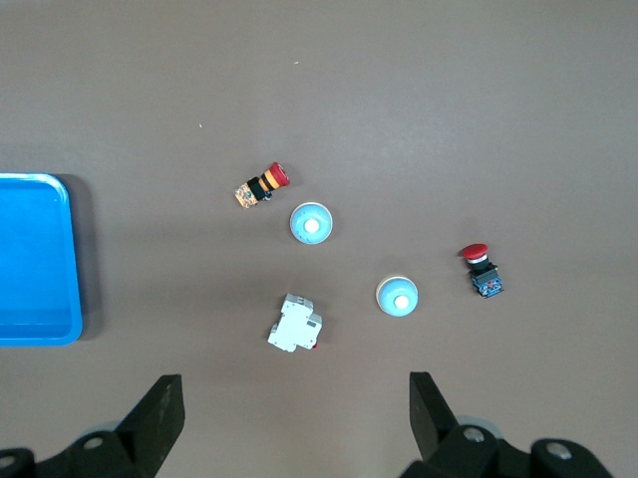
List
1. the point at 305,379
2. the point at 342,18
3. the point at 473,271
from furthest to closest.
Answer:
the point at 305,379
the point at 473,271
the point at 342,18

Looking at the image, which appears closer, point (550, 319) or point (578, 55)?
point (578, 55)

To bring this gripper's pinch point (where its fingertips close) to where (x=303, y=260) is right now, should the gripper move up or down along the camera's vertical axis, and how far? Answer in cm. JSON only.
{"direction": "up", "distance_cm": 2.9}

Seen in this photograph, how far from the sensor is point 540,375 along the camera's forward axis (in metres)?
0.634

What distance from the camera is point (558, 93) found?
0.559 m

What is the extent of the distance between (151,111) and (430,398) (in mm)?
575

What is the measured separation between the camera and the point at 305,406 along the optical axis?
643 millimetres

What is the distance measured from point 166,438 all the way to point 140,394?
592 millimetres

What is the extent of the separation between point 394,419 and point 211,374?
12.37 inches

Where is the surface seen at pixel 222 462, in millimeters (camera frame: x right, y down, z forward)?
(-170, 383, 659)

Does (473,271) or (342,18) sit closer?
(342,18)

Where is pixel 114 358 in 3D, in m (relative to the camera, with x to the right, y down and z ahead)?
(-0.339, 0.194, 0.627)

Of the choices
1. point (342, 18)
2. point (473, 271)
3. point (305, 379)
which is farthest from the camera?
point (305, 379)

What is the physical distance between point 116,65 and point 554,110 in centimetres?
64.3

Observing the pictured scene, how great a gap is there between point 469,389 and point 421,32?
56.4 cm

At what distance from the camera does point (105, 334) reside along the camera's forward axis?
0.620 metres

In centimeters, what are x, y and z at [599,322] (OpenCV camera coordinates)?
(45.0, 13.2, 61.8)

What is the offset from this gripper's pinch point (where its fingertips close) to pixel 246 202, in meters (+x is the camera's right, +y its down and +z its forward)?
(-0.097, -0.115, 0.395)

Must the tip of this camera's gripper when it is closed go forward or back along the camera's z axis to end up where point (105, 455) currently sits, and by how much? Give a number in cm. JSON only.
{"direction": "back", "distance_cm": 6.5}

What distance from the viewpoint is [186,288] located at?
0.608 m

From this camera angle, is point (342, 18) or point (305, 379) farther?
point (305, 379)

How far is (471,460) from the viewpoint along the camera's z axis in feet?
0.307

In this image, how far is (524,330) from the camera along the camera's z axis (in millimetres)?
621

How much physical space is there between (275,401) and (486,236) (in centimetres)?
43.4

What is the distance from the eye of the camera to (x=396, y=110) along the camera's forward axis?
22.18 inches

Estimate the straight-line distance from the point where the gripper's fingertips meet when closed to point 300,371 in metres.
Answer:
0.494

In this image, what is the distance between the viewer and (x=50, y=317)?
2.006 feet
